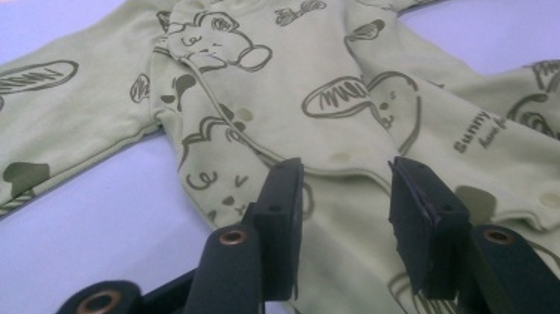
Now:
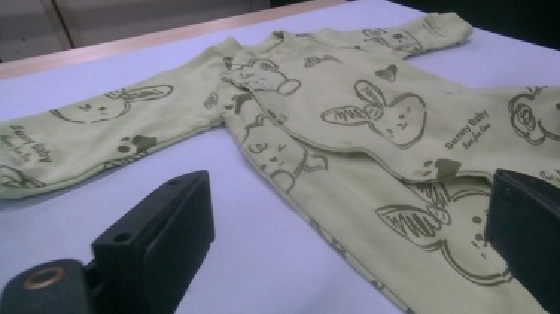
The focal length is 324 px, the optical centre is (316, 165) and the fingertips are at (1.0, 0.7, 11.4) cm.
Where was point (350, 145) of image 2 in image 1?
[345, 161]
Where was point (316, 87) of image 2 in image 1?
[293, 58]
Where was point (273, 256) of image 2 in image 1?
out of view
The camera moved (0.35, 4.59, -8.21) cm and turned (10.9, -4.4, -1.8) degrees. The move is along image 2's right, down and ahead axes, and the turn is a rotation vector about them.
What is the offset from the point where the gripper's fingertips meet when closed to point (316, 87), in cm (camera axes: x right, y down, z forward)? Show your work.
Match in image 1: (293, 58)
Lens distortion: small
With the camera's turn undone = (293, 58) rotated by (-10.9, 4.4, 1.8) degrees = (321, 123)
Disparity in y = 123 − 87 = 36 px
Pixels from centre = 123 − 165 = -42 px
Depth = (focal length × move down − pixels from centre × move ahead) ÷ disparity = (324 × 4.59 − (-42) × (-8.21)) ÷ 36 = (1487.16 − 344.82) ÷ 36 = 1142.34 ÷ 36 = 31.7 cm
Right of the camera = (x − centre x) × depth ÷ focal length = (316 − 316) × 31.7 ÷ 324 = 0.0 cm
Down from the camera = (y − centre y) × depth ÷ focal length = (87 − 165) × 31.7 ÷ 324 = -7.6 cm
From the fingertips = (right, down, depth) − fingertips = (0.0, -7.6, 31.7) − (1.0, 0.7, 11.4) = (-1.0, -8.3, 20.3) cm
If I closed now, would that point be between the fingertips? no
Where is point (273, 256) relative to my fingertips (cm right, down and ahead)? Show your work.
Match in image 1: out of view, so can't triangulate
Estimated depth ≈ 17.6 cm
Right of the camera = (x − centre x) × depth ÷ focal length = (273 − 316) × 17.6 ÷ 324 = -2.3 cm
Down from the camera = (y − centre y) × depth ÷ focal length = (256 − 165) × 17.6 ÷ 324 = 4.9 cm
From the fingertips = (right, down, depth) − fingertips = (-2.3, 4.9, 17.6) − (1.0, 0.7, 11.4) = (-3.3, 4.2, 6.2) cm
If I closed now, would that point be between the fingertips? no
